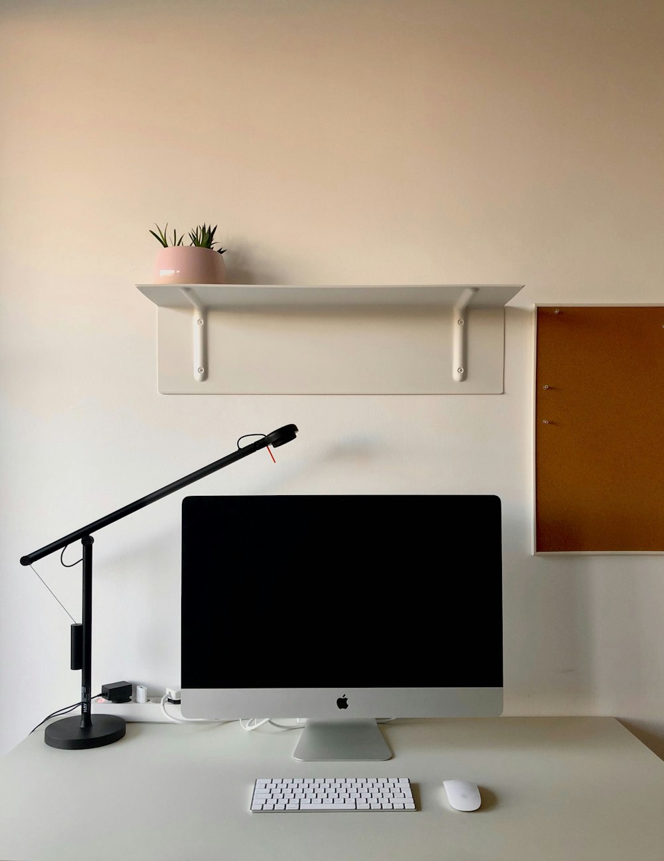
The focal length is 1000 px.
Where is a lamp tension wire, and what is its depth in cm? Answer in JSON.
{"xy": [56, 599], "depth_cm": 217.3}
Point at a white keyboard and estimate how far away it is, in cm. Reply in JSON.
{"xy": [332, 793], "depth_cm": 174.7}
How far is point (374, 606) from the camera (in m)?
1.931
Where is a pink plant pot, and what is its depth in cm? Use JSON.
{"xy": [188, 266], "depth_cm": 205.6}
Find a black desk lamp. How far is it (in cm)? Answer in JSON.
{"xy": [83, 631], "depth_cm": 202.7}
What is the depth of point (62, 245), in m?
2.191
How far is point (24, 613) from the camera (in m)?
2.174
